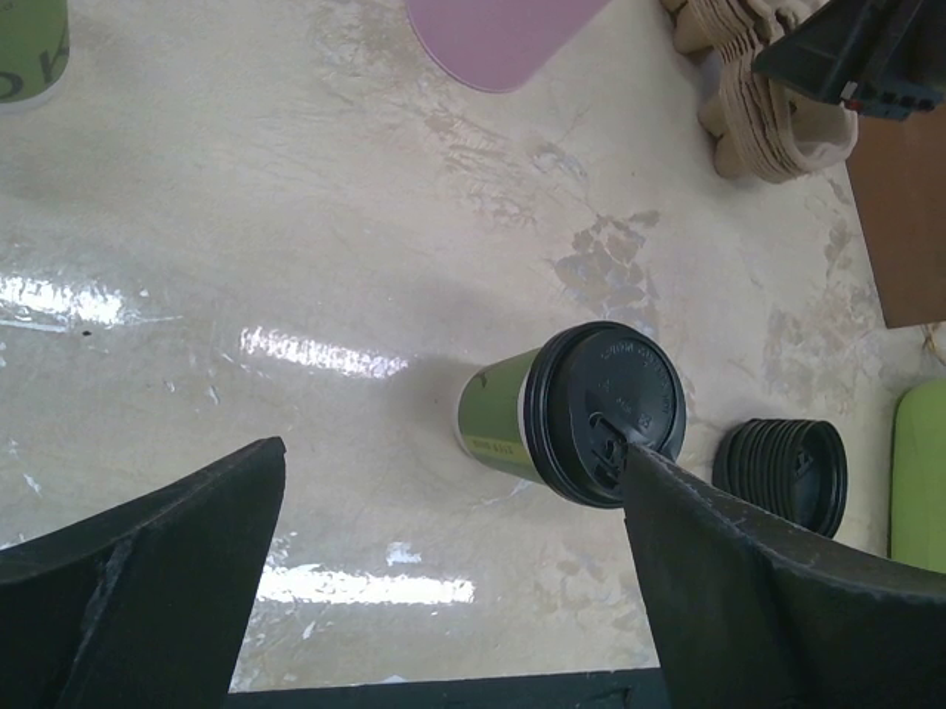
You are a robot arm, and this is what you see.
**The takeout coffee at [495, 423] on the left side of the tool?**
no

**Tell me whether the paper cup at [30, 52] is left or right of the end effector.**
left

